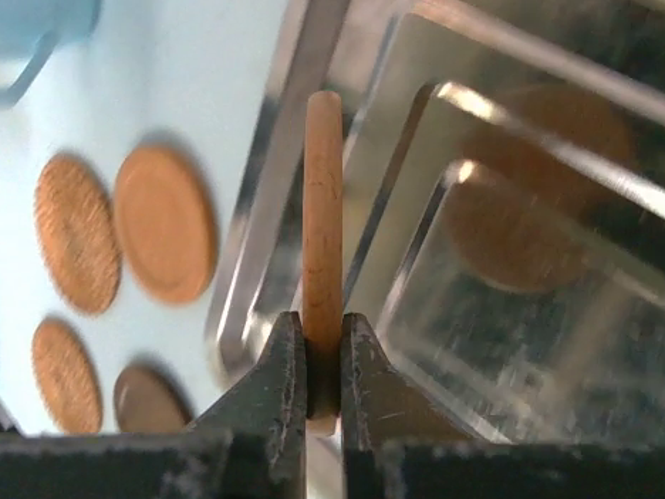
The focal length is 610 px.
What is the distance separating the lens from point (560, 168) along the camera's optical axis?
0.633 ft

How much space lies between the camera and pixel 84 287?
41.3 cm

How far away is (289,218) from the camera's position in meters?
0.277

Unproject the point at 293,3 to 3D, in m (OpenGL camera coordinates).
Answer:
(-0.015, 0.095, -0.236)

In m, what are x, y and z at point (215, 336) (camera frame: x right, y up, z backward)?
(-0.061, -0.045, -0.316)

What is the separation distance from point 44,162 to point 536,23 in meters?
0.355

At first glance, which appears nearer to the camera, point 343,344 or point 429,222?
point 343,344

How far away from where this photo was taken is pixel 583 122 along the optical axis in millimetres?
186

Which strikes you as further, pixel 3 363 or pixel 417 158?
pixel 3 363

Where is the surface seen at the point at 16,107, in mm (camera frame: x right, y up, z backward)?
(-228, 102, -437)

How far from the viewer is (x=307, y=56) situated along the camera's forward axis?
0.794 feet

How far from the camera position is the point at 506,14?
0.636 ft

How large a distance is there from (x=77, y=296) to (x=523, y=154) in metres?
0.333

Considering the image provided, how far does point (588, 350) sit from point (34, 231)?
1.330 feet

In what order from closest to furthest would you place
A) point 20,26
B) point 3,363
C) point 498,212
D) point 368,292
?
point 498,212
point 368,292
point 20,26
point 3,363

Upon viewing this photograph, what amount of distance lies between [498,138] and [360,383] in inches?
5.23

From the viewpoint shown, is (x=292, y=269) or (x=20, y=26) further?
(x=20, y=26)

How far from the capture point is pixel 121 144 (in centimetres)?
35.5

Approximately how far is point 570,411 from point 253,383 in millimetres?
148

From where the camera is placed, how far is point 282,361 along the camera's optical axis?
0.353 feet

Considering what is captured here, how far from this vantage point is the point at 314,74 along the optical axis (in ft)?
0.807

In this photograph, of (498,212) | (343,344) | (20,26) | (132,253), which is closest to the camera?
(343,344)

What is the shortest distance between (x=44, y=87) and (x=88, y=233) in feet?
0.339
